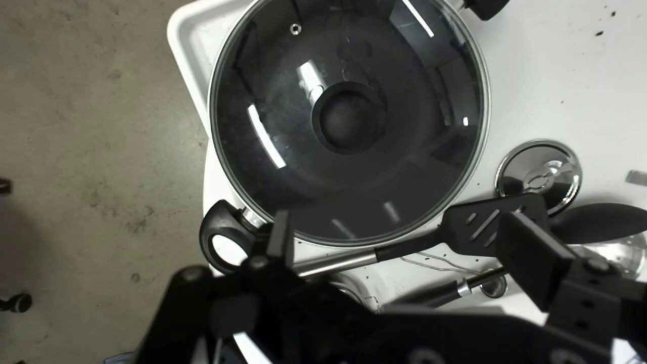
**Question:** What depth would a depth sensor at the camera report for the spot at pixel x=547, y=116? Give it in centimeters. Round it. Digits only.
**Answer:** 43

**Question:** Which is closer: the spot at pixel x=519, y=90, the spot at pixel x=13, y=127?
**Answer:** spot at pixel x=519, y=90

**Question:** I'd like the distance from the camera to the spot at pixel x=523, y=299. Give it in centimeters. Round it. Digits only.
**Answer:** 48

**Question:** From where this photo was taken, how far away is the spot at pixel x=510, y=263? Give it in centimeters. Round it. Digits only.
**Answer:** 15

